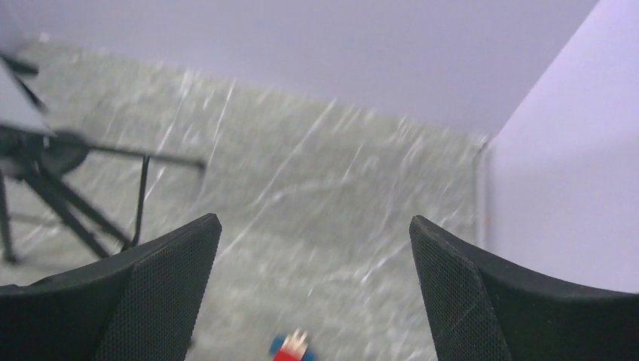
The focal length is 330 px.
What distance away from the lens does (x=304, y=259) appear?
0.554m

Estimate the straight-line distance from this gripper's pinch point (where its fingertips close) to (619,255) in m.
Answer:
0.364

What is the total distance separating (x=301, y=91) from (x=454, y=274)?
2.348 feet

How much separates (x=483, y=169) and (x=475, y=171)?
31 millimetres

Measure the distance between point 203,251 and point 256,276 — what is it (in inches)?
16.97

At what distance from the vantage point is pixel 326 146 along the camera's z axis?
0.686 metres

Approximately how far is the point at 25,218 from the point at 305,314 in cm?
51.7

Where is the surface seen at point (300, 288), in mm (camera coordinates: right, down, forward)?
(-41, 177, 527)

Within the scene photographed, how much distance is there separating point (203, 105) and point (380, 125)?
39.8 centimetres

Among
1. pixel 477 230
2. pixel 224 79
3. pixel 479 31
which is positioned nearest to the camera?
pixel 479 31

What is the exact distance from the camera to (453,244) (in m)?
0.104

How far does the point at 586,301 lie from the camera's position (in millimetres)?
48

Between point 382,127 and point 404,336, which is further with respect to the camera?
point 382,127

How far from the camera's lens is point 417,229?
0.135 meters

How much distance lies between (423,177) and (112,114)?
26.52 inches

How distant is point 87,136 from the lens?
26.29 inches

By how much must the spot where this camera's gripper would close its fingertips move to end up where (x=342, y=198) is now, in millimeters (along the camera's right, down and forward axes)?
(38, 19, 472)

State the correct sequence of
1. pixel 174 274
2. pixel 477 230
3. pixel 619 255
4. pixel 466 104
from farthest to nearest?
pixel 466 104, pixel 477 230, pixel 619 255, pixel 174 274

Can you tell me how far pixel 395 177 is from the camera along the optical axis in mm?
654

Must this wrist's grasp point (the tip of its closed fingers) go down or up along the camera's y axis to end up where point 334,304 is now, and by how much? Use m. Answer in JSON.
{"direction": "down", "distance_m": 0.181}

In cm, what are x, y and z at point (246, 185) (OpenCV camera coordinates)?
(-15.0, 1.2, 62.6)

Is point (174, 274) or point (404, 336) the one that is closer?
point (174, 274)

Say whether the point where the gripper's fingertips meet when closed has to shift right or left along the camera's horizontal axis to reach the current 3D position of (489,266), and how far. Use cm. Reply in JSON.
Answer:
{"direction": "right", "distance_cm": 4.8}

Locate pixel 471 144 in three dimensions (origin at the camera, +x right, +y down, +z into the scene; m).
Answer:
(0.319, -0.076, 0.711)

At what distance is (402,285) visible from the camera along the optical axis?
1.766 feet

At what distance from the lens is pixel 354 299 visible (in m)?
0.522

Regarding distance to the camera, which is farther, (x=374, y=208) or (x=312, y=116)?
(x=312, y=116)
